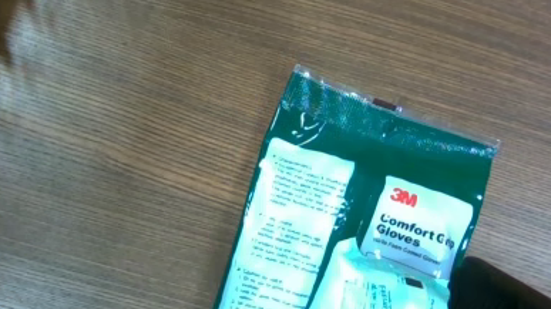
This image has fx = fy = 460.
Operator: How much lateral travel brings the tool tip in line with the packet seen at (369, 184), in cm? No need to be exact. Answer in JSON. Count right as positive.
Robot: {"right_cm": 9}
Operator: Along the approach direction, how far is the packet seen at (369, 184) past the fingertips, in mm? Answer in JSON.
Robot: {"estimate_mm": 157}
